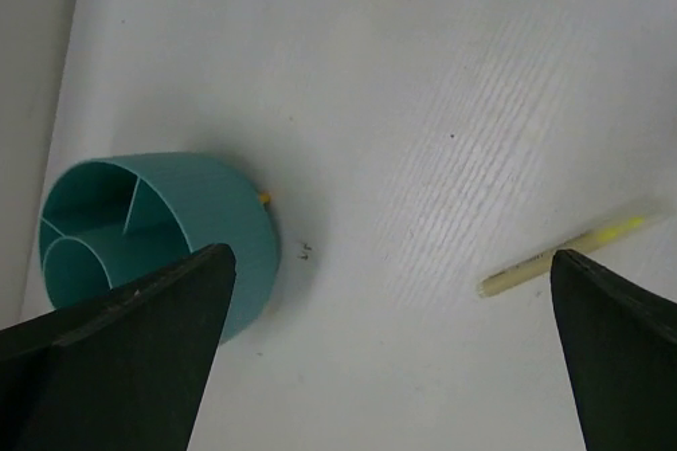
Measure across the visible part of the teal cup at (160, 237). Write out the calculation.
Physical size ≈ 16.0 cm
Edges: (41, 213), (278, 261)
Size in pixels = √((278 - 41)² + (261 - 213)²) = 242 px
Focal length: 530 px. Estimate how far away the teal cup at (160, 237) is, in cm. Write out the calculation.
Depth = focal length · physical size / size in pixels = 530 · 16.0 / 242 = 35.0 cm
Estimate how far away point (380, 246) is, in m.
0.36
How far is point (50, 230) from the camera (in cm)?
35.7
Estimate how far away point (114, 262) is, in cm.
32.0
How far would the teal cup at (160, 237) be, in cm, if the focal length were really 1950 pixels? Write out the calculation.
Depth = focal length · physical size / size in pixels = 1950 · 16.0 / 242 = 128.9 cm
